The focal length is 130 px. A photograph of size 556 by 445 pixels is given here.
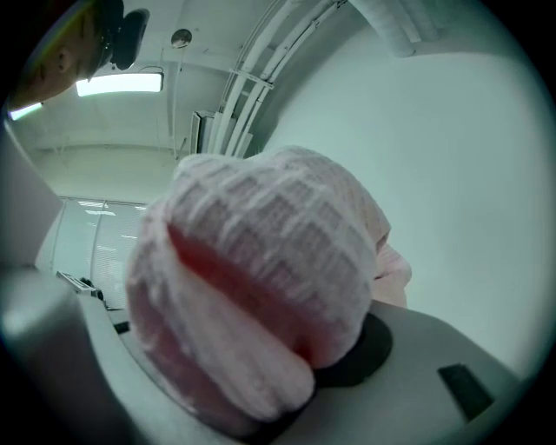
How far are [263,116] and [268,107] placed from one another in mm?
162

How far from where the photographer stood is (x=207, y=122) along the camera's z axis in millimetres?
1245

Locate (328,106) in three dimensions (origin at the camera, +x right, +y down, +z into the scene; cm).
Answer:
(30.1, -71.1, 62.1)

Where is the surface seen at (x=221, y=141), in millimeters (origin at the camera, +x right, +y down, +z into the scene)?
(-733, -1009, 1401)

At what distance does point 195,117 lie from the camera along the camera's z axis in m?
1.15

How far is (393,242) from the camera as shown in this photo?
348mm

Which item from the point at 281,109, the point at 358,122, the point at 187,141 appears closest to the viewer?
the point at 358,122

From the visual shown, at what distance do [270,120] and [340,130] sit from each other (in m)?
1.26

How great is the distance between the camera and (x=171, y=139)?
1727 millimetres

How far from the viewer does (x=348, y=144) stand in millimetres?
516

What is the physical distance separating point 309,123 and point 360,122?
413 millimetres

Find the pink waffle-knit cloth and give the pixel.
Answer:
(256, 295)

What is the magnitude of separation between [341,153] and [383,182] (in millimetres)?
257

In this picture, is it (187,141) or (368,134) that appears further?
(187,141)

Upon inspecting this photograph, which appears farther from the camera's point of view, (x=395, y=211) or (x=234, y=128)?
(x=234, y=128)

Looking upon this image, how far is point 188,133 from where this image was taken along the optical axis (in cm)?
179.5

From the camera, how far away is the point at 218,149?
4.960ft

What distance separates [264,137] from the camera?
1484 millimetres
